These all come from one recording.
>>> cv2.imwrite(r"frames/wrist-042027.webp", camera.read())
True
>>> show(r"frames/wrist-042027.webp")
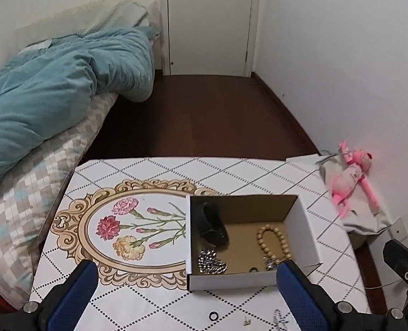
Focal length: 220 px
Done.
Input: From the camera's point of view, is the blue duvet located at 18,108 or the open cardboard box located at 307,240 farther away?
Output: The blue duvet lies farther out.
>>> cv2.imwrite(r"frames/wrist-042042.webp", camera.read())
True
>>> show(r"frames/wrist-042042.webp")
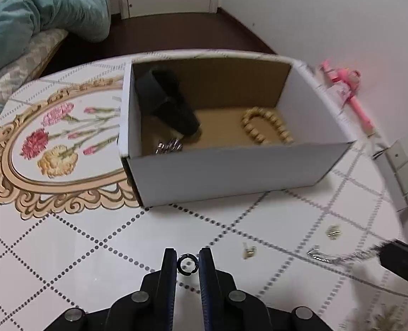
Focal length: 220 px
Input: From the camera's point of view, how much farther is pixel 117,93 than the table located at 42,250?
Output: Around 12 cm, I think.
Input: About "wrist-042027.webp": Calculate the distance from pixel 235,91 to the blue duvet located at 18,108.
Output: 179 cm or so.
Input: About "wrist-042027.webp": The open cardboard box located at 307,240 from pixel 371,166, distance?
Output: Looks like 73 cm.
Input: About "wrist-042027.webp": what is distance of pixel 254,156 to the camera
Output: Somewhere near 122 cm.
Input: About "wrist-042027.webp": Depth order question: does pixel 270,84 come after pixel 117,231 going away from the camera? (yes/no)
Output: yes
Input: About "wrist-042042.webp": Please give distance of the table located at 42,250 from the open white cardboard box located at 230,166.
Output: Roughly 17 cm in a straight line.
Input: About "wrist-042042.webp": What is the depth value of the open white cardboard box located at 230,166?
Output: 15 cm from the camera.
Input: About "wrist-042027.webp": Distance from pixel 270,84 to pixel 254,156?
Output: That's roughly 97 cm.
